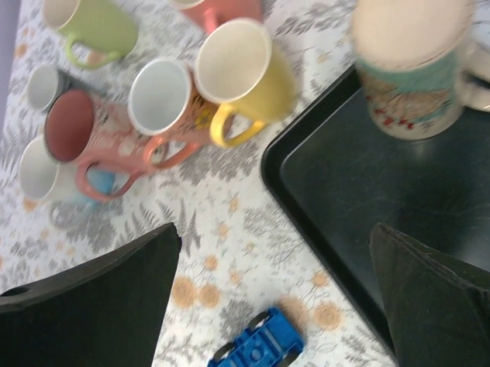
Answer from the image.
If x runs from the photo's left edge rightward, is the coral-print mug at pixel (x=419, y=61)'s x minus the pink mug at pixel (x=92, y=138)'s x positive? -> Yes
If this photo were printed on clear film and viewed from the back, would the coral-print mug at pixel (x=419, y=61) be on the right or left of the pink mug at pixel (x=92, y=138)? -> Left
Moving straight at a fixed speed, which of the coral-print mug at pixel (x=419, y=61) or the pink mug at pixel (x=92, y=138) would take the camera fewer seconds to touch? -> The coral-print mug
